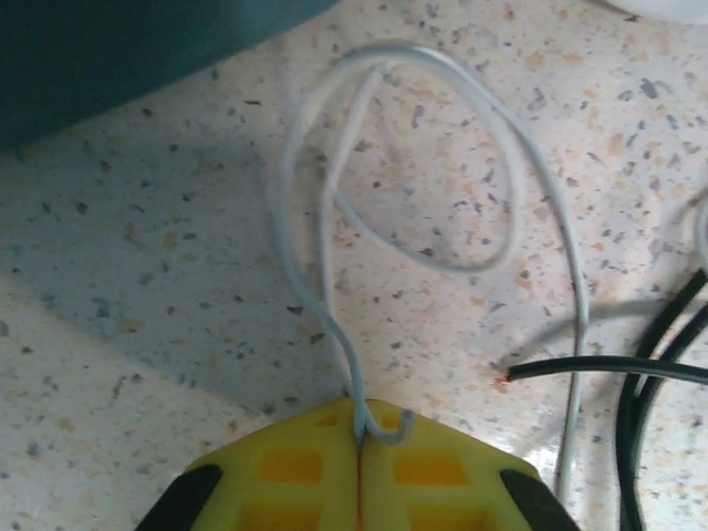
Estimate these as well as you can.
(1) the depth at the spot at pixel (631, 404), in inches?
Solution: 3.8
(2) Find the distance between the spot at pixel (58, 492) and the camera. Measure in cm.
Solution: 8.9
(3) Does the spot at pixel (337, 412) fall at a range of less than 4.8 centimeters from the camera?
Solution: no
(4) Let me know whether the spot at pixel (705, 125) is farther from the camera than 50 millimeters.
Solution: yes
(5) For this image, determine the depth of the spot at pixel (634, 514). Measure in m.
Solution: 0.096
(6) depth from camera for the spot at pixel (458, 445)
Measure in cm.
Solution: 7.0
